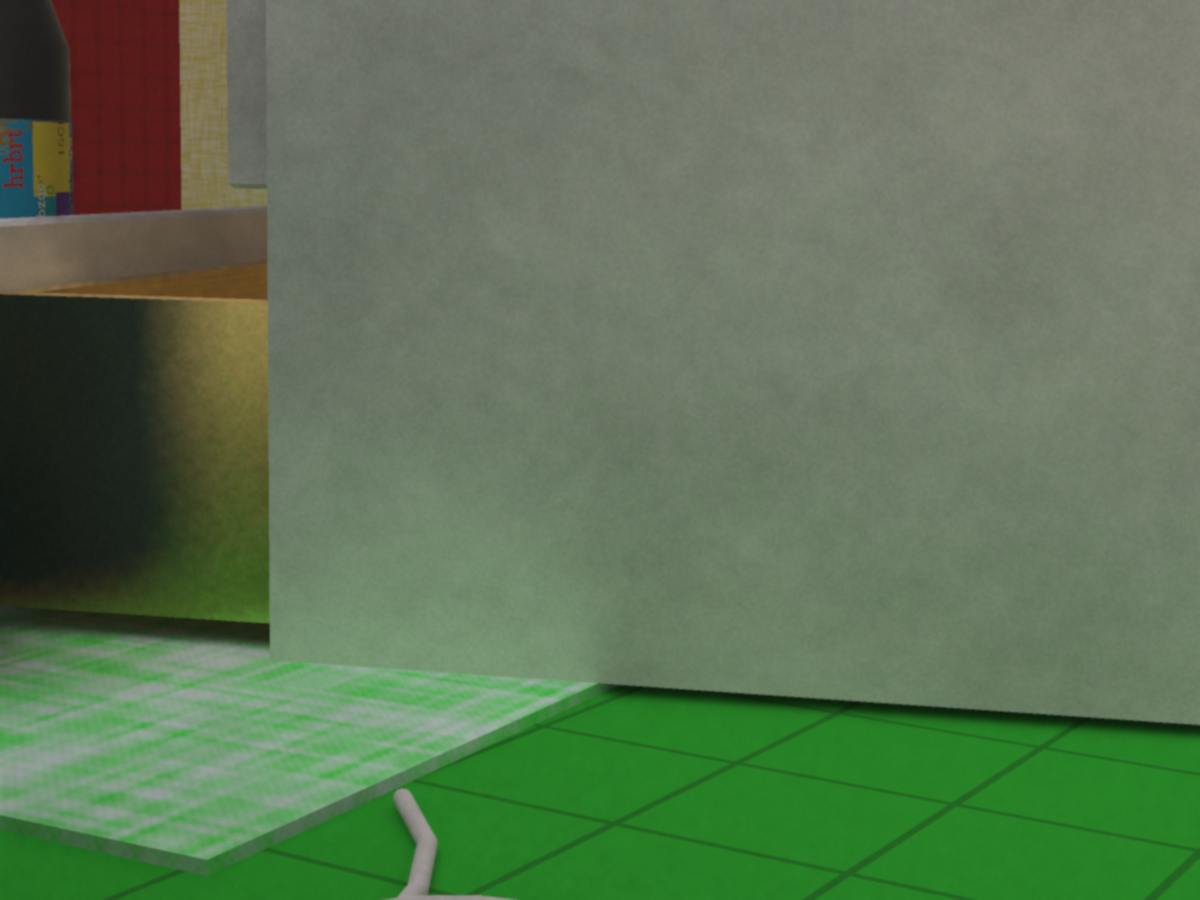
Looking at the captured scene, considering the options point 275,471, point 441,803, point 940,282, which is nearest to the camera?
point 441,803

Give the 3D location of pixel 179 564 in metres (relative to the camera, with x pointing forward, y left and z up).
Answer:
(0.438, 0.089, -0.024)

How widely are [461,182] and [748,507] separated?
0.084 meters

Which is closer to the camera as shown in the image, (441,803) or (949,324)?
(441,803)

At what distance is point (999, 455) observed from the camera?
389 millimetres

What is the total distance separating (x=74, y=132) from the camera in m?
3.515

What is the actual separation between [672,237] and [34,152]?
31.8 centimetres

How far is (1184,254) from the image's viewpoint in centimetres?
37.7

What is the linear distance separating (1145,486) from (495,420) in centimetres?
12.5

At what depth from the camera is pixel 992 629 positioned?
39.4cm

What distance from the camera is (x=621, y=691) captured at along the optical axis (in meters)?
0.415

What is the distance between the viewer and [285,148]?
0.410m

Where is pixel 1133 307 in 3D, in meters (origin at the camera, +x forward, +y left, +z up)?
(0.380, -0.098, 0.026)

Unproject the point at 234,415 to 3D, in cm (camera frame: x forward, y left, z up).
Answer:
(43.1, 7.6, 0.7)

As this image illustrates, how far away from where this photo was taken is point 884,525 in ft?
1.297

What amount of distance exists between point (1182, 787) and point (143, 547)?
0.217 m

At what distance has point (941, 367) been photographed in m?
0.389

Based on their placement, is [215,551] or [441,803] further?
[215,551]

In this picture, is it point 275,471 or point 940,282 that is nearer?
point 940,282

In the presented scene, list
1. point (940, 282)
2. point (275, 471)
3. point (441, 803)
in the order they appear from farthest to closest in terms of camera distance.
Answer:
point (275, 471)
point (940, 282)
point (441, 803)

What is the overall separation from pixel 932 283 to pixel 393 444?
111 mm

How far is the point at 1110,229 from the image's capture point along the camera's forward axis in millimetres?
379

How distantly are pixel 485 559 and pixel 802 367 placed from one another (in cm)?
7.4
